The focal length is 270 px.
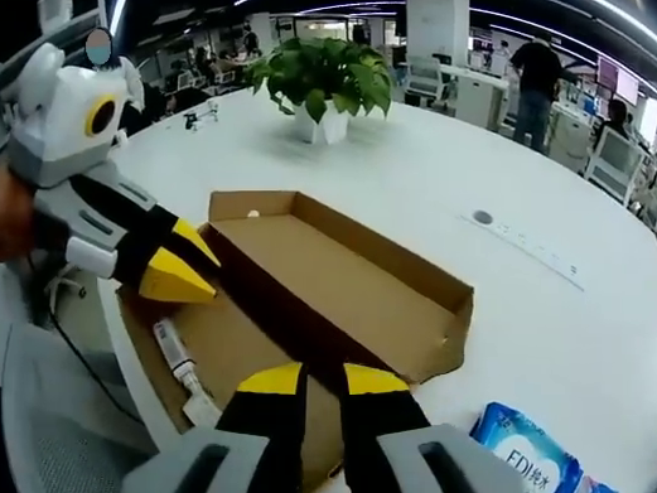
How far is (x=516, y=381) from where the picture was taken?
224mm

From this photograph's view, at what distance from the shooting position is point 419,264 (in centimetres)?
31.2

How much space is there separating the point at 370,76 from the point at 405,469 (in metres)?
0.64

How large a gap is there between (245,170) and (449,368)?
0.59 metres

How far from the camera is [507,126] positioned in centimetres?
231.5

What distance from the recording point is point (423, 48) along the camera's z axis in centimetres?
386.0

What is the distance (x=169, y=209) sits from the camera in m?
0.51

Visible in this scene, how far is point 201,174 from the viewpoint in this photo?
1.995 feet

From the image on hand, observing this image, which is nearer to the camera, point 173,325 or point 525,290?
point 173,325

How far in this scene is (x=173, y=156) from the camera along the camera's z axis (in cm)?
73.3

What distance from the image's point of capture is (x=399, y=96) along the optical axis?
137.56 inches

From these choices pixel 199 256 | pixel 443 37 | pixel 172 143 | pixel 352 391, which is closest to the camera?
pixel 352 391

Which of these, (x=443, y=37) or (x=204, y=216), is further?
(x=443, y=37)

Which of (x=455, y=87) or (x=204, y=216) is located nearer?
(x=204, y=216)

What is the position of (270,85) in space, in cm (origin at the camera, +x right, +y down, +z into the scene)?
(-13.6, -38.8, 54.2)

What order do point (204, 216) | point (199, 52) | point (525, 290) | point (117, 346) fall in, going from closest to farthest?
1. point (117, 346)
2. point (525, 290)
3. point (204, 216)
4. point (199, 52)

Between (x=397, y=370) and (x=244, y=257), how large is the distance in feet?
0.63

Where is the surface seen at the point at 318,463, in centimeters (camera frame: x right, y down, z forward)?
(-0.7, 20.1, 18.5)

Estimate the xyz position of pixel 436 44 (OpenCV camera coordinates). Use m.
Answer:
(2.095, -3.831, 3.654)

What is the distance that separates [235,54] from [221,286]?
671.3cm

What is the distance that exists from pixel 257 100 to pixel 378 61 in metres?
0.87

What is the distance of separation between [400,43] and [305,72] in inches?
218.02

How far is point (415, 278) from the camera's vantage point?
31.7cm
